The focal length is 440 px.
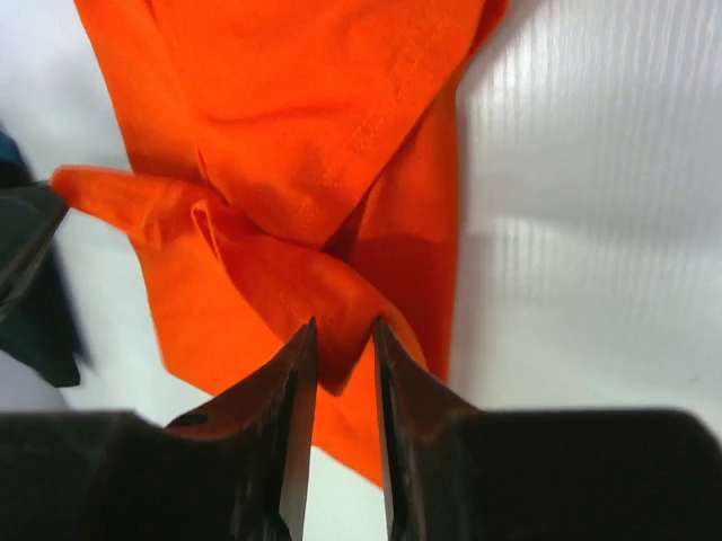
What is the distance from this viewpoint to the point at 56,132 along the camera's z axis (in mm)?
344

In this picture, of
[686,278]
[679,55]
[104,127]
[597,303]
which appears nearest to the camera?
[679,55]

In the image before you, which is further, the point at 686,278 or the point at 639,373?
the point at 639,373

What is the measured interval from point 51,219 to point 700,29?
0.930 ft

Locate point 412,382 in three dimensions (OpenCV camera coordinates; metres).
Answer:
(0.010, 0.023, 0.092)

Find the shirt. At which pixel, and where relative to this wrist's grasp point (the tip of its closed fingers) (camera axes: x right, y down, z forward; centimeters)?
(305, 102), offset (-1.8, -8.9, 3.1)

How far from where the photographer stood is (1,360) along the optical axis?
25.29 inches

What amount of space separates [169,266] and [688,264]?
0.897ft

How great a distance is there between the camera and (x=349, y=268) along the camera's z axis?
187 millimetres

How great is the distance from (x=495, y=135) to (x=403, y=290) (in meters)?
0.076

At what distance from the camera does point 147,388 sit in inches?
18.85

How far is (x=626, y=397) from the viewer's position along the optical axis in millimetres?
180

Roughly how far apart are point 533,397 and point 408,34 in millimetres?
163

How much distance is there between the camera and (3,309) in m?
0.249

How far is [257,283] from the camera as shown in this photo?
7.72 inches

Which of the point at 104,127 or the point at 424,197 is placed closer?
the point at 424,197

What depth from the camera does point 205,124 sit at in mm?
212

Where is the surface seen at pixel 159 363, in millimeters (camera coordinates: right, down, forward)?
(-199, 88, 428)
